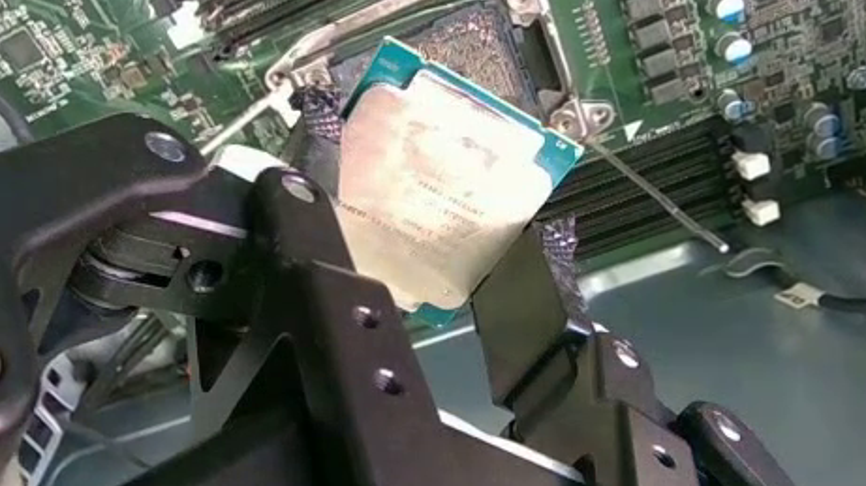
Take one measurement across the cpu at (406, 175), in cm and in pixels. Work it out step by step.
True size ~ 3.9 cm
Edges: (340, 136), (514, 240)
Size in pixels = sqrt((514 - 340)**2 + (240 - 136)**2) = 203 px
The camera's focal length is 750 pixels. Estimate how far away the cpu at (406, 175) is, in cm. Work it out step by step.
Depth = focal length * true size / size in pixels = 750 * 3.9 / 203 = 14.4 cm
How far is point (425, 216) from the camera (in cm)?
14.2
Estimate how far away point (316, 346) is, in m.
0.082
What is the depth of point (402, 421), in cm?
7.6
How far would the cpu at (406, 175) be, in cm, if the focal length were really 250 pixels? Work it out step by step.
Depth = focal length * true size / size in pixels = 250 * 3.9 / 203 = 4.8 cm
